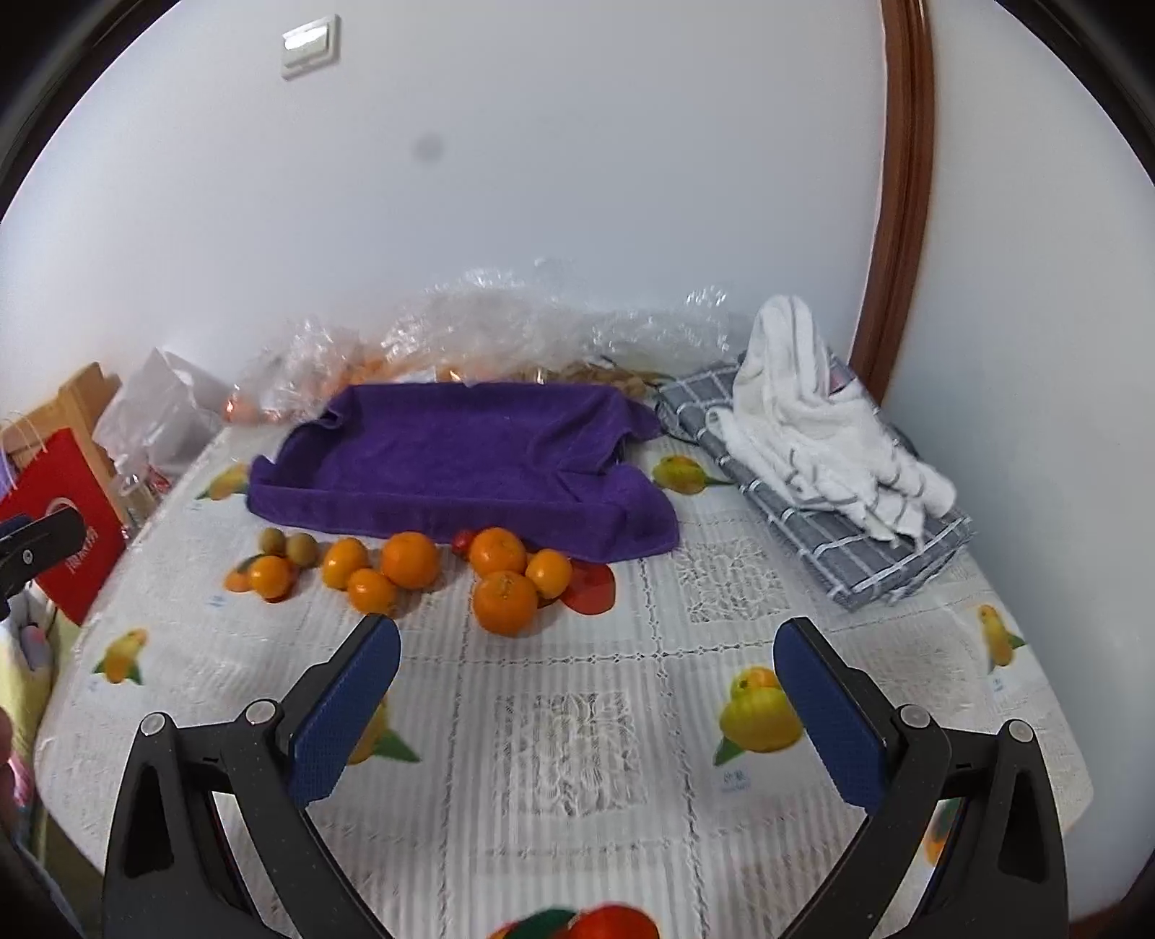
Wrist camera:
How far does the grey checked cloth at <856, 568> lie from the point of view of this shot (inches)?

10.9 inches.

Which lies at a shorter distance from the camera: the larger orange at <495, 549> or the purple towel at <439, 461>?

The larger orange.

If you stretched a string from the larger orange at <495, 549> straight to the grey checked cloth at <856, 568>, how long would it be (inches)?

10.1 inches.

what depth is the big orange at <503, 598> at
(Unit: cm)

25.9 centimeters.

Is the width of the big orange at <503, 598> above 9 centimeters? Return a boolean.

False

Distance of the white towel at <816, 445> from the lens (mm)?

337 millimeters.

